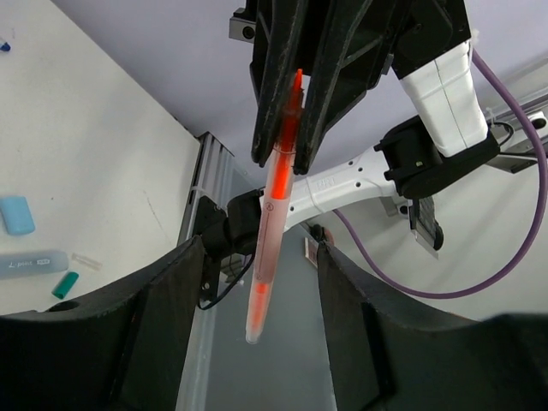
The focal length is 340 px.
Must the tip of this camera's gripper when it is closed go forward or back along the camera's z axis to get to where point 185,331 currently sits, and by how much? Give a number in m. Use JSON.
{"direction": "back", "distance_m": 0.027}

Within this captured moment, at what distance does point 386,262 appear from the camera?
1.383 m

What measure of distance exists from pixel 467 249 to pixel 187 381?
1.236 metres

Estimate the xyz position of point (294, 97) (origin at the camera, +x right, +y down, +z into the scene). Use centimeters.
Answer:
(0.7, -3.5, 10.6)

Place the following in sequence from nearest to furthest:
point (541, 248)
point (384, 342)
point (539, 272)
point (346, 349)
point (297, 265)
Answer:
point (384, 342)
point (346, 349)
point (297, 265)
point (541, 248)
point (539, 272)

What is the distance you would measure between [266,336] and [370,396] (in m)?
0.619

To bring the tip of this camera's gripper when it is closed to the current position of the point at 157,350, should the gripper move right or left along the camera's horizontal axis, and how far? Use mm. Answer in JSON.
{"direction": "left", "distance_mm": 26}

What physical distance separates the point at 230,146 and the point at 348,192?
0.427 metres

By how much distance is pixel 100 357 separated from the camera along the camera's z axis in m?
0.062

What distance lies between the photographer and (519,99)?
69.0 cm

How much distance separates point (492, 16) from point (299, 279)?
0.692 meters

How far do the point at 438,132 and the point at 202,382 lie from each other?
0.450 metres

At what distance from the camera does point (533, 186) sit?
105.5cm

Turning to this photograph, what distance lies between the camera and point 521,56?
0.685m

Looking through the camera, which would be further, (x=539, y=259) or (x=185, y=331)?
(x=539, y=259)

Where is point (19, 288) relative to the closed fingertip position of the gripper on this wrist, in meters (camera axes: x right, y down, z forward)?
(-0.251, 0.065, 0.187)

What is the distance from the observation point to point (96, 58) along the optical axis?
0.557m

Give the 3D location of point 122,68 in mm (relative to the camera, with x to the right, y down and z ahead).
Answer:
(-292, -273, 648)

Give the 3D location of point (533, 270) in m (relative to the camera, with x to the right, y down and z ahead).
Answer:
(1.129, 0.270, 1.433)

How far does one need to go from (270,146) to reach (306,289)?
82.2 centimetres

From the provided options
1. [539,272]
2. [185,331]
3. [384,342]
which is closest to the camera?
[384,342]

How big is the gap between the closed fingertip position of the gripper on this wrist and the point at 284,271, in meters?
0.692

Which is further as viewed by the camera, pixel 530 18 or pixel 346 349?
pixel 530 18

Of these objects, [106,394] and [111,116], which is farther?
[111,116]

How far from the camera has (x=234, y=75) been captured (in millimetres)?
669

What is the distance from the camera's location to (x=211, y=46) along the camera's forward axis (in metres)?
0.625

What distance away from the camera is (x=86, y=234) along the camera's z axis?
42.1 centimetres
